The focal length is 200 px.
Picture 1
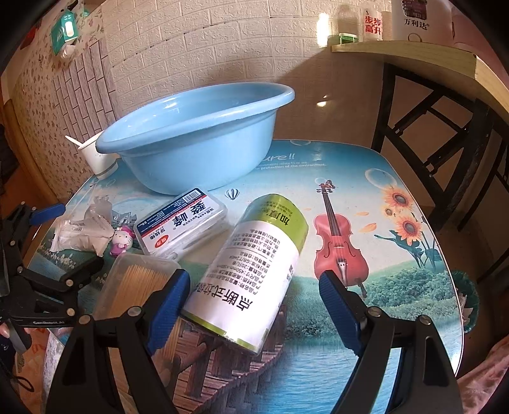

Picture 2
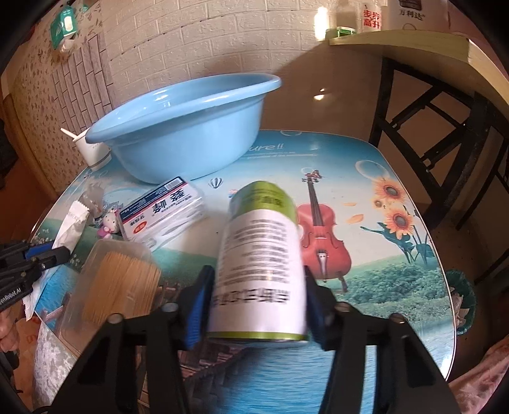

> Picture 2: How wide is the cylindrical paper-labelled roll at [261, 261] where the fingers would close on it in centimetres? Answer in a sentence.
To grasp the cylindrical paper-labelled roll at [261, 261], the gripper must open about 4.4 cm.
